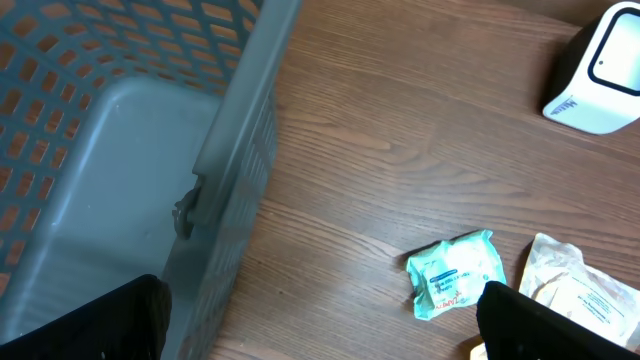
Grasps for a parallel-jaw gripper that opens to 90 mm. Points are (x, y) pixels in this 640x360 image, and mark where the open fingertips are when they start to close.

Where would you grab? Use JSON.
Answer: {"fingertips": [[440, 234], [461, 311]]}

